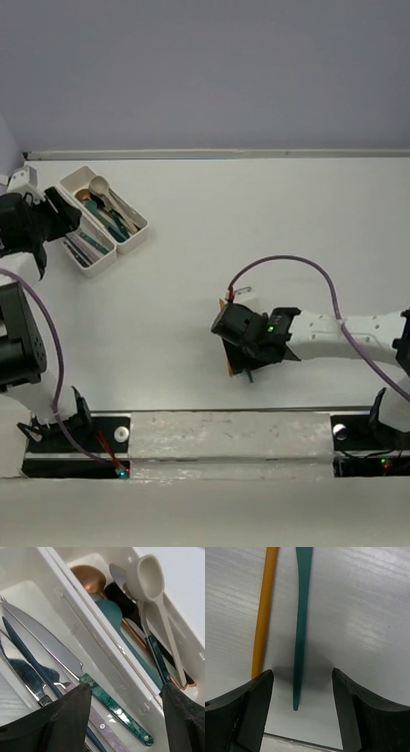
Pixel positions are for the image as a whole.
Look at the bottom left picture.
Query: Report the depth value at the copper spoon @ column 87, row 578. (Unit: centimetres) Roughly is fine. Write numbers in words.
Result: Twenty-eight centimetres.
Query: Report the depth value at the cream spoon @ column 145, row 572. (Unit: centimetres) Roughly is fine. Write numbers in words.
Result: Twenty-four centimetres.
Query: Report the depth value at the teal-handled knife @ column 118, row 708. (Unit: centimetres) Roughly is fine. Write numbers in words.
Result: Twenty-six centimetres.
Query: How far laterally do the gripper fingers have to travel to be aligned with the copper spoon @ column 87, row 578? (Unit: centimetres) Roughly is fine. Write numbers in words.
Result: Five centimetres left.
